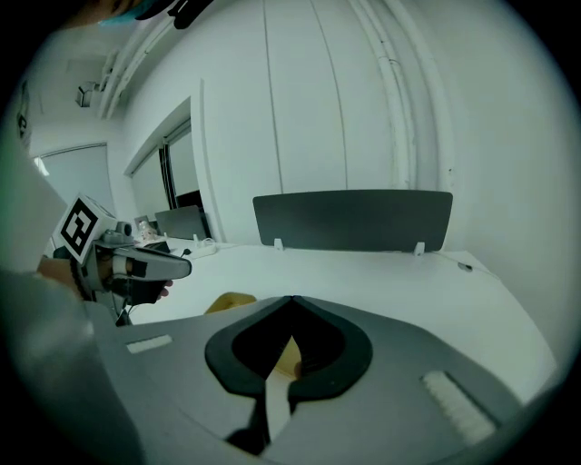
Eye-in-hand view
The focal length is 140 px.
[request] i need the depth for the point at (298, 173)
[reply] 23.5in
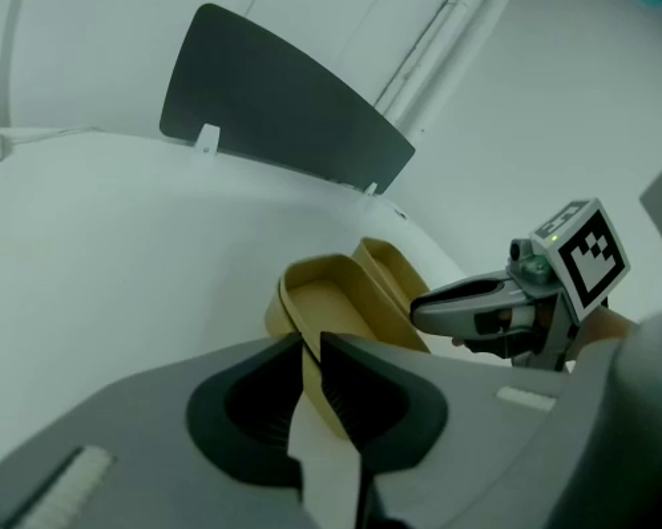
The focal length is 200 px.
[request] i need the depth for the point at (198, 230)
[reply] 7.8in
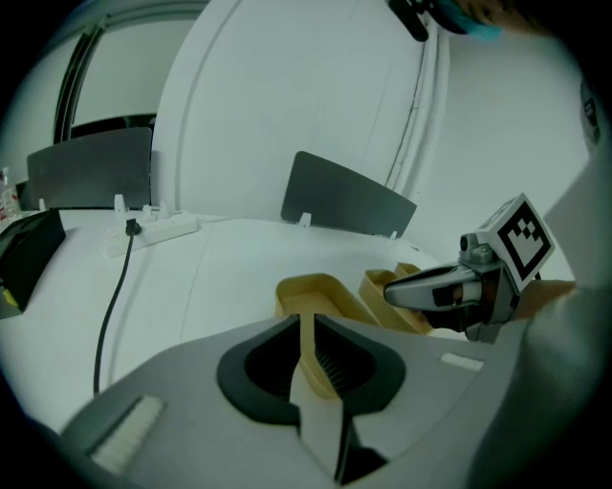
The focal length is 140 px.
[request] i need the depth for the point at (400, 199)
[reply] 25.5in
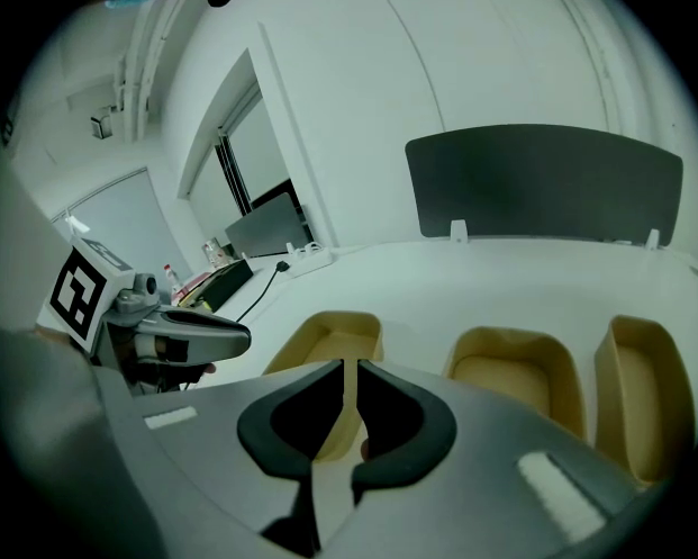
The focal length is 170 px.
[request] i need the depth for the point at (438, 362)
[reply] 6.5in
